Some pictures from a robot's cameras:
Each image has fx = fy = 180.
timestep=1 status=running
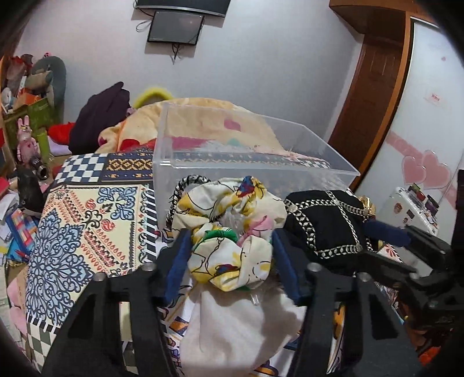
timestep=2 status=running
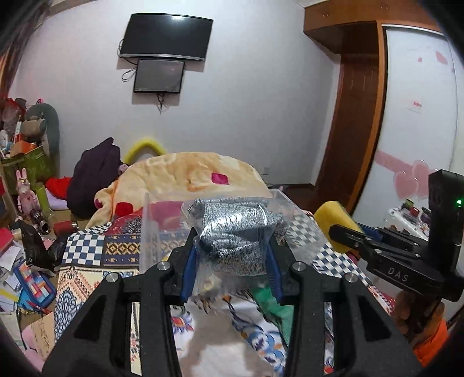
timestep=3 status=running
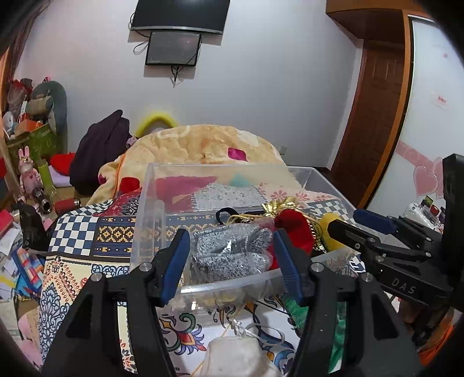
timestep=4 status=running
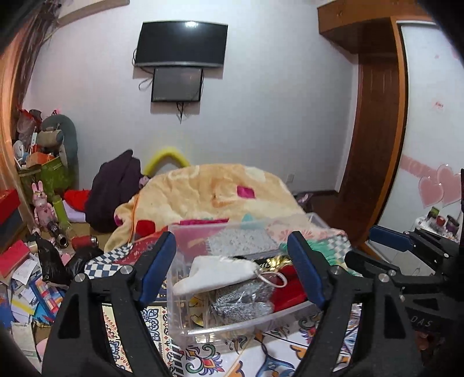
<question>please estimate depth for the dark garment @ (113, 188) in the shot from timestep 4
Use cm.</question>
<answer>approx. 65.0 cm</answer>
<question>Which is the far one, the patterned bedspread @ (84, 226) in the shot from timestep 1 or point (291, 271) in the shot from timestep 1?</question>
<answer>the patterned bedspread @ (84, 226) in the shot from timestep 1</answer>
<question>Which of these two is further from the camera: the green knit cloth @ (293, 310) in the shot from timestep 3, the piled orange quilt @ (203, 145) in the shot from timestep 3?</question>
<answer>the piled orange quilt</answer>
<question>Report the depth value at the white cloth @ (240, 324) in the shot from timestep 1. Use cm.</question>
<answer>approx. 8.9 cm</answer>
